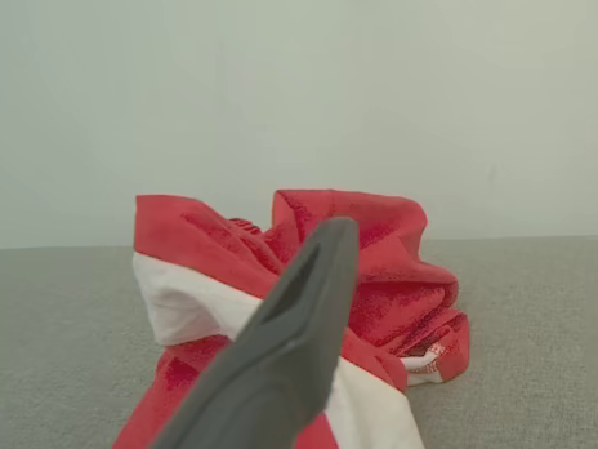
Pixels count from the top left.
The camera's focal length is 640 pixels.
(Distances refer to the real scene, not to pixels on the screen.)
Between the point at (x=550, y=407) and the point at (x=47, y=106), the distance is 695mm.
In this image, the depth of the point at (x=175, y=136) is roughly 752mm.
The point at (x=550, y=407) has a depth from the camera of 277mm.
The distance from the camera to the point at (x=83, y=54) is 764mm.
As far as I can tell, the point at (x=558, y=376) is 293mm from the camera.
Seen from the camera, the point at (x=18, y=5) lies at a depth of 775mm.
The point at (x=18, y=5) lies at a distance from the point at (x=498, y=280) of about 619mm.
